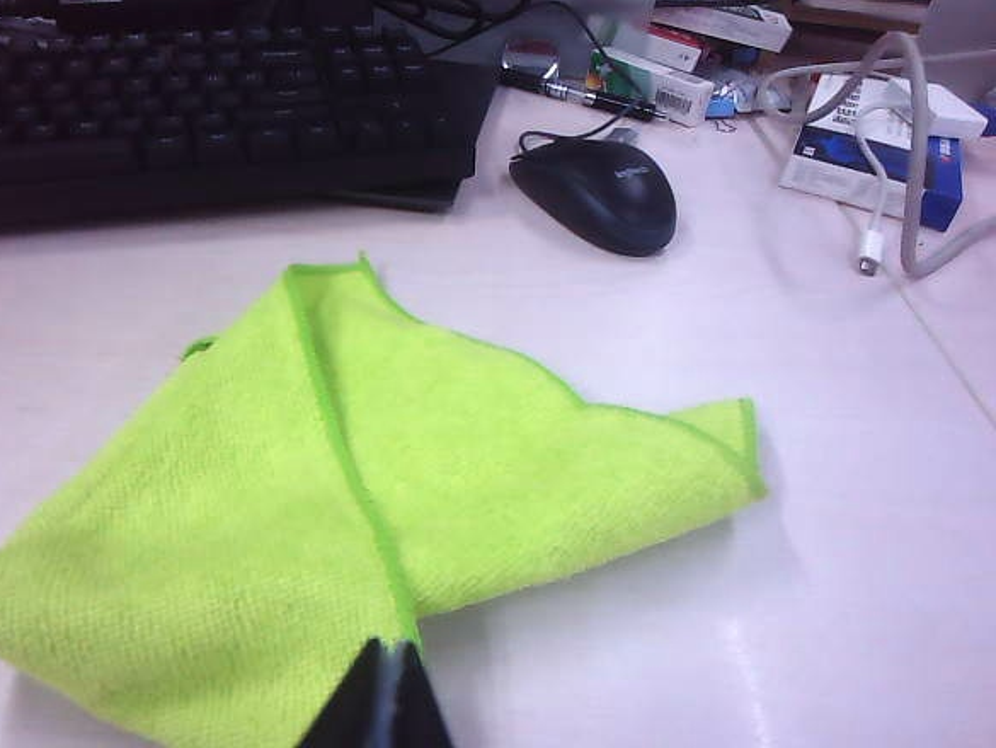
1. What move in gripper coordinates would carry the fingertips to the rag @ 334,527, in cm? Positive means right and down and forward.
-2.9, 7.2, 10.0
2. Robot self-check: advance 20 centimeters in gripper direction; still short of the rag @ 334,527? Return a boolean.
False
